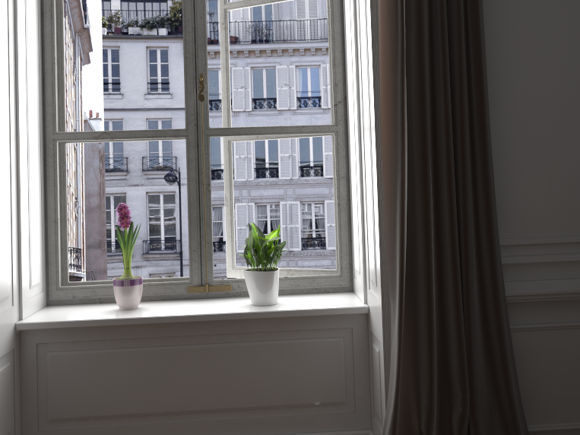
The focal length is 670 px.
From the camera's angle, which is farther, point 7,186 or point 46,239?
point 46,239

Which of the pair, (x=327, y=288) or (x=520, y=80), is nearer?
(x=520, y=80)

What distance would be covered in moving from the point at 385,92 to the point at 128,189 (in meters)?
3.96

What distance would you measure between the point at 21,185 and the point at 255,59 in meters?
3.52

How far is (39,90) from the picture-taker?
3.13 m

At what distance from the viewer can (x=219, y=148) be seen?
6.09 meters

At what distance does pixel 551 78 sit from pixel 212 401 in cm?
194

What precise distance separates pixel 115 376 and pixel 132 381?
0.07 m

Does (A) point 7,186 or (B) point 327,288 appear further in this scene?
(B) point 327,288

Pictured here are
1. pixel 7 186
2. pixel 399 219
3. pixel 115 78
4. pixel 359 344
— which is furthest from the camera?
pixel 115 78

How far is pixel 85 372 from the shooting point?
2.93 meters

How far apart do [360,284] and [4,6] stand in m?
1.92

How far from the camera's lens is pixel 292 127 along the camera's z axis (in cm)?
323

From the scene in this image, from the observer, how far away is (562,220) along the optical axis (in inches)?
104

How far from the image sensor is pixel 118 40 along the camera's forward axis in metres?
5.91

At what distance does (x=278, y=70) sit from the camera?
6.06 meters

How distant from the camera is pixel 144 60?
5.97 meters

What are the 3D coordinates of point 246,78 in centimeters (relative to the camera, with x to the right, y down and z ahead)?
(-40, -127, 606)

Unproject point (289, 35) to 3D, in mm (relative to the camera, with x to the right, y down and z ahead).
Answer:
(-8, -1668, 6040)

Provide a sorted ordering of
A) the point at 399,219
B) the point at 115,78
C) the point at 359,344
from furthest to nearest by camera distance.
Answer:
the point at 115,78 → the point at 359,344 → the point at 399,219

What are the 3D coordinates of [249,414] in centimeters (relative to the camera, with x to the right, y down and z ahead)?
(-17, 84, 298)

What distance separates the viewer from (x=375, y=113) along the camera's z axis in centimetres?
258

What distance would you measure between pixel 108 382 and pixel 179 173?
3.31 metres
